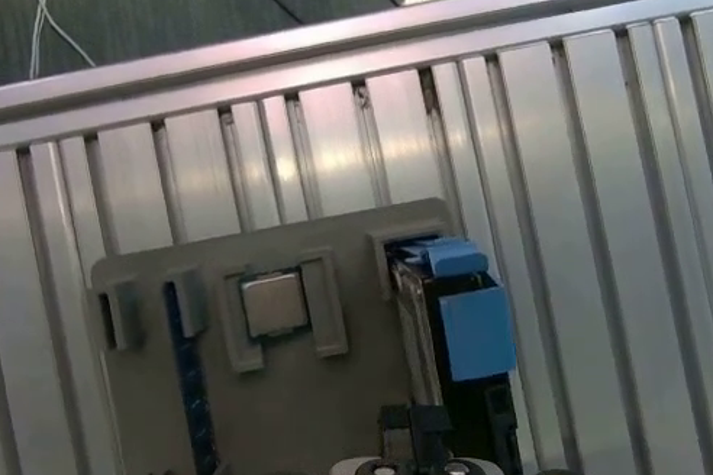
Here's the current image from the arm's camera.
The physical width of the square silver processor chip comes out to 1.3 inches.
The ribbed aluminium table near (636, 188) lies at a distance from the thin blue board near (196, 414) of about 11.0 inches.
